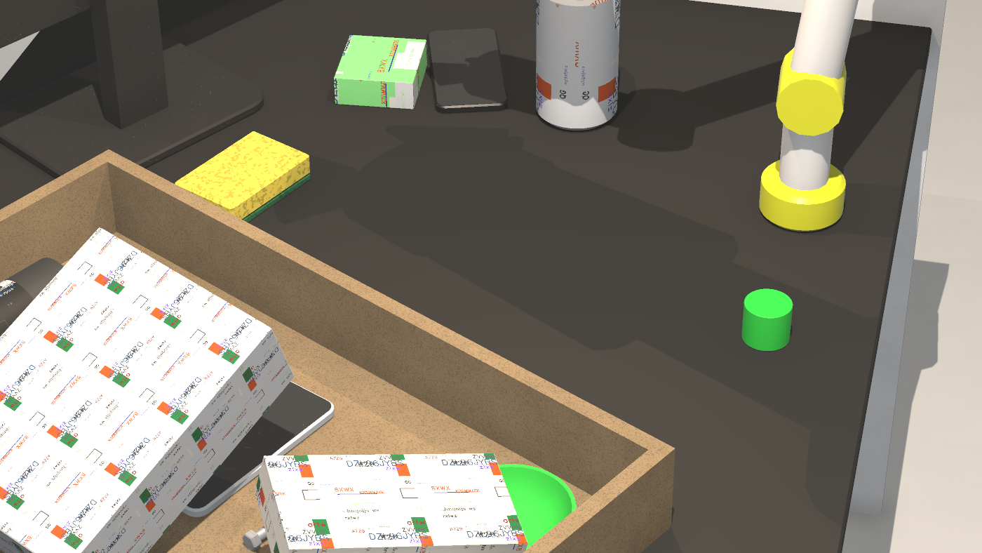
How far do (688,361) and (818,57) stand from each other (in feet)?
0.90

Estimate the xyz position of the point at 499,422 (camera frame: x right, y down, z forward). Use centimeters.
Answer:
(0.6, 11.0, 171.8)

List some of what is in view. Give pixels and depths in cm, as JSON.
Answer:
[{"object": "bolt", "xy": [254, 538], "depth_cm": 163.2}, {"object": "cylinder", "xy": [767, 319], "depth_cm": 180.5}]

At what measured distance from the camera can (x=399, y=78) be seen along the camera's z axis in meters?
2.11

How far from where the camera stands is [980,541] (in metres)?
2.58

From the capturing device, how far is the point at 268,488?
1545 mm

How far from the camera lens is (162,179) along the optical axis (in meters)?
1.90

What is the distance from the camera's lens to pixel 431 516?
5.084 feet

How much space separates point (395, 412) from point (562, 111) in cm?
42.5

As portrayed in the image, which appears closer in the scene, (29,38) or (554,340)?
(554,340)

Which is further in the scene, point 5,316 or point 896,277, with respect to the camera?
point 896,277

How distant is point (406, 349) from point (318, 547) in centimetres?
28.5

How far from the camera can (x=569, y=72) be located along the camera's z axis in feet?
6.71

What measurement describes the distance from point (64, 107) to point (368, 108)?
28.1 cm

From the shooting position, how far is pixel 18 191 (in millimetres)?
2015

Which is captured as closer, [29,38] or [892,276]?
[892,276]

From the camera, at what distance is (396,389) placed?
1.78 m

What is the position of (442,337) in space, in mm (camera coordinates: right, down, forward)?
(-37, 46, 1720)
